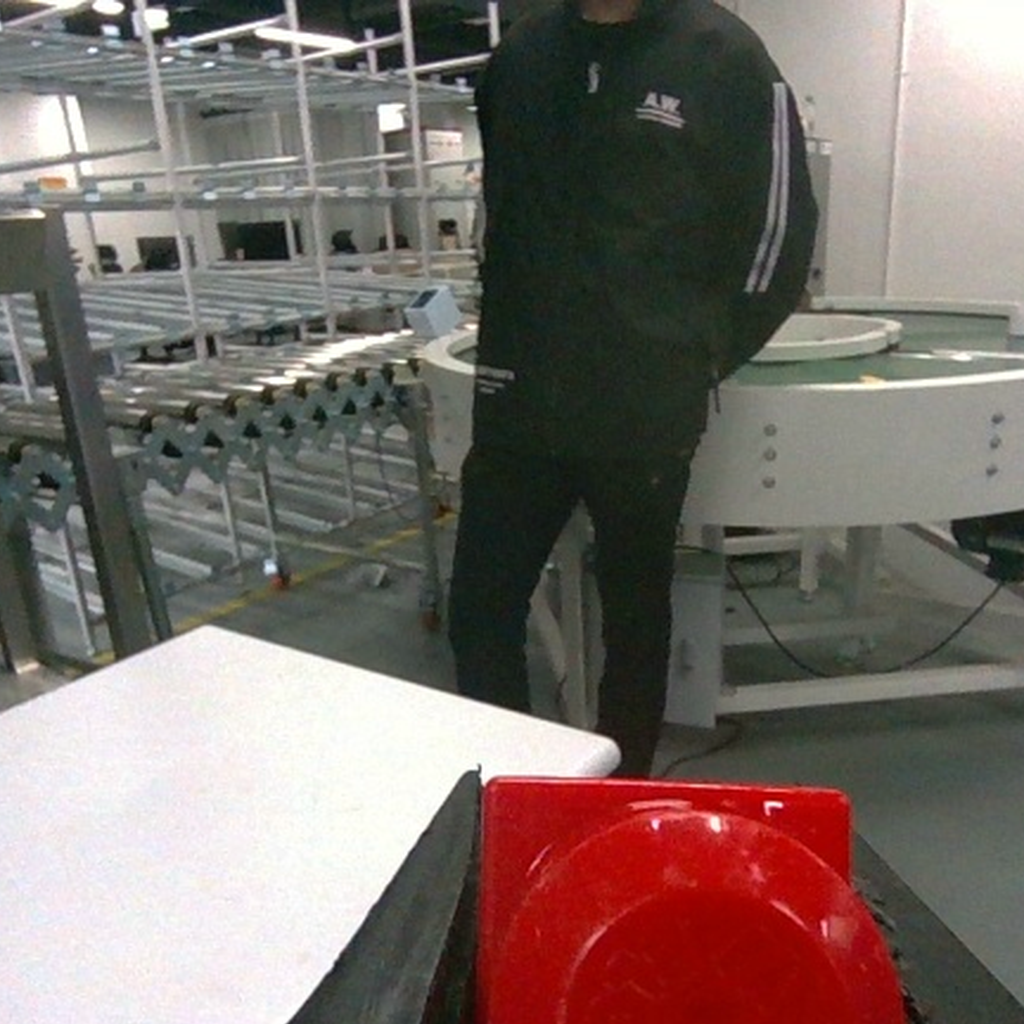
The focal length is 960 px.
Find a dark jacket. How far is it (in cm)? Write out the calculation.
Pixel: (650, 235)
Opposite edges: (486, 225), (813, 227)
Size in pixels = √((813 - 486)² + (227 - 225)²) = 327 px
Physical size ≈ 50.0 cm
Depth = focal length · physical size / size in pixels = 960 · 50.0 / 327 = 146.8 cm
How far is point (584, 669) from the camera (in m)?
1.911
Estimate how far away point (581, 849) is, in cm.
7.4
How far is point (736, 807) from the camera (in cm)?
8.4
